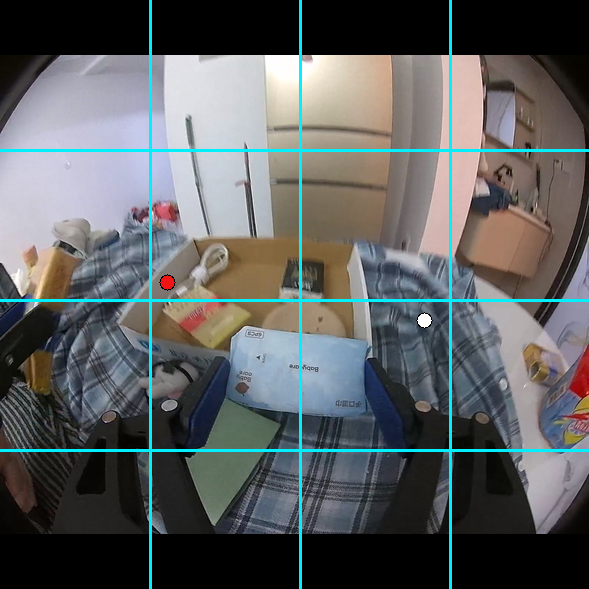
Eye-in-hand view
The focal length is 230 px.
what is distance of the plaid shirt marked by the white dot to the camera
about 8.5 in
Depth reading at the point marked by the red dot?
about 10.2 in
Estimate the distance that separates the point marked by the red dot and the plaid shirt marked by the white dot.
about 12.2 in
